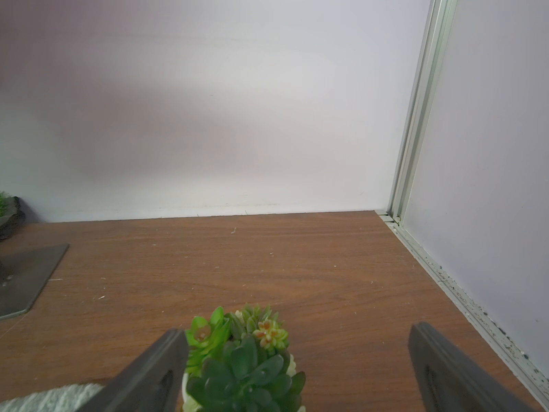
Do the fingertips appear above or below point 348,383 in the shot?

above

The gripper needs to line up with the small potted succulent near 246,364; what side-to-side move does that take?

left: 2.6 cm

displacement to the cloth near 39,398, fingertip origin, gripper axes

left: 20.8 cm, down: 13.1 cm, forward: 4.2 cm

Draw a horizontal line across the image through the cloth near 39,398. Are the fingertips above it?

yes

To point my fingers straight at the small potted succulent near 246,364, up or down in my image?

down

